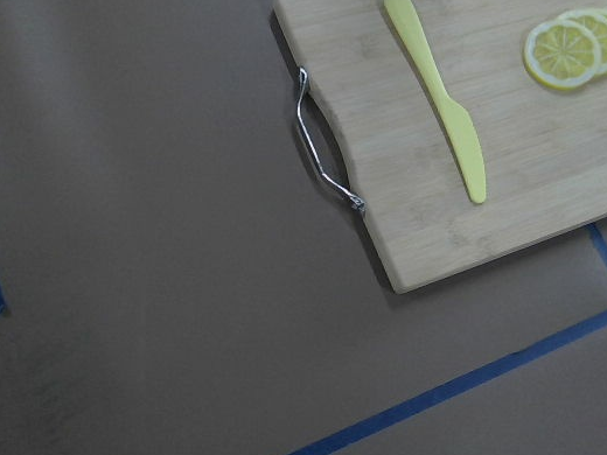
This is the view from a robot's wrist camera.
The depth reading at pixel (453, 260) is 0.362 metres.
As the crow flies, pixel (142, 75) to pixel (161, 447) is 0.249 metres.
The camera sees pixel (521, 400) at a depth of 0.355 metres.
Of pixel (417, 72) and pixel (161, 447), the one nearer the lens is pixel (161, 447).
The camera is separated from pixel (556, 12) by 0.435 metres.
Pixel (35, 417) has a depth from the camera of 0.315 metres.
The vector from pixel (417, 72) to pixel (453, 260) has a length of 0.143 metres.
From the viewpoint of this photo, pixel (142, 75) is 0.389 metres away.
